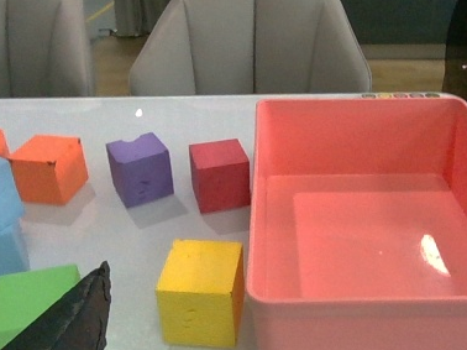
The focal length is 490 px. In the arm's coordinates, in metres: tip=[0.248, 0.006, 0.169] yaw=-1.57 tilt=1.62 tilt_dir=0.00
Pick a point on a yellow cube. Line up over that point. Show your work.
Yellow cube: pixel (201, 282)
Going straight down, the gripper lands: below the picture
Offset right in the picture: about -0.055 m
Offset up in the picture: about 0.216 m
Picture right, in the arm's axes = (cos(yaw), sin(yaw)) = (cos(-1.57), sin(-1.57)) = (0.001, -1.000)
Picture up, in the arm's axes = (-sin(yaw), cos(yaw)) = (1.000, 0.001)
Move = offset right * picture right + offset up * picture up = -0.055 * (0.001, -1.000) + 0.216 * (1.000, 0.001) = (0.216, 0.055) m
New position = tip + move = (0.248, 0.006) + (0.216, 0.055) = (0.464, 0.061) m
Distance to move = sqrt(0.216^2 + 0.055^2) = 0.223 m
Lined up already (within 0.02 m)? 0.223 >= 0.02, so no
